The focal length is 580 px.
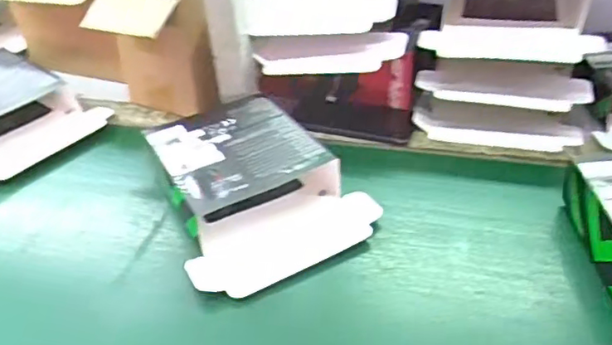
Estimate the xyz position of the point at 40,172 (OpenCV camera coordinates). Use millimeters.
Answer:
(-335, 1, 737)

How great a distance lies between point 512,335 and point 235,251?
0.268 m

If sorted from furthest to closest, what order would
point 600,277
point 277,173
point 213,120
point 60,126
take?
1. point 60,126
2. point 213,120
3. point 277,173
4. point 600,277

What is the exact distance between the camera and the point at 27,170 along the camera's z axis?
736 mm

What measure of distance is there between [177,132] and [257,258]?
0.625 ft

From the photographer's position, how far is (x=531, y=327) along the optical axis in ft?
1.639

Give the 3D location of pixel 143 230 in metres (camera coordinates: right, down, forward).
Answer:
(-0.177, 0.064, 0.636)

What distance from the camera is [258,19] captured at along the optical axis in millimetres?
763

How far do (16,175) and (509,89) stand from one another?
62.3cm

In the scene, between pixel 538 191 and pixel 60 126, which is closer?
pixel 538 191

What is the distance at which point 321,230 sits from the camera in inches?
23.62

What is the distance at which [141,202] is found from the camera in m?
0.676

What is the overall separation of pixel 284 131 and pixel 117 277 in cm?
23.6

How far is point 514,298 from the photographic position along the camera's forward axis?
519 mm

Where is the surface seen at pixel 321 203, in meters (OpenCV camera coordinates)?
(0.017, 0.034, 0.632)

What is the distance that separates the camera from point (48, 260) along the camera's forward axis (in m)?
0.610

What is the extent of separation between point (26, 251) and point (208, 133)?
232mm

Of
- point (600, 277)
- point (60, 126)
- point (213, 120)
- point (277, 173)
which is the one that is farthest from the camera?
point (60, 126)

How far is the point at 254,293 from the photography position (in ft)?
1.800

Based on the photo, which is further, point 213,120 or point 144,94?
point 144,94

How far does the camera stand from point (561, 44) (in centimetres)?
67.6

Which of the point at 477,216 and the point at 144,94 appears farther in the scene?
the point at 144,94

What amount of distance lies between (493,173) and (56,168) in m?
0.536
